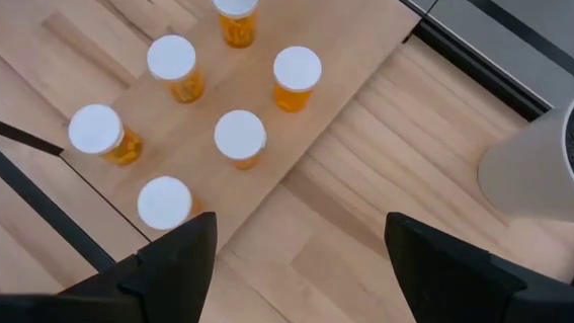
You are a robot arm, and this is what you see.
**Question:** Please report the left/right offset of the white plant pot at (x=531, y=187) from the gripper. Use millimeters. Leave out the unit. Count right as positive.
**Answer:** 242

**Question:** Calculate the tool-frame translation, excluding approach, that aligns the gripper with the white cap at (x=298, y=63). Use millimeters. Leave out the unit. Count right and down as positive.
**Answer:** [12, -39]

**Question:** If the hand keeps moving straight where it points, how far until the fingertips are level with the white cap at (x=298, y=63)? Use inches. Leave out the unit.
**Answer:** 9.1

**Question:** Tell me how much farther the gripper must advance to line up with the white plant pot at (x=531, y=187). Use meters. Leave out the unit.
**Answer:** 0.198

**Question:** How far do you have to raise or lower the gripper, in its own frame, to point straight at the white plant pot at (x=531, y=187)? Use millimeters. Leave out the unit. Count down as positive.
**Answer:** 75

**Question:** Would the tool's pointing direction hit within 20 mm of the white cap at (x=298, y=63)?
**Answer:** nope

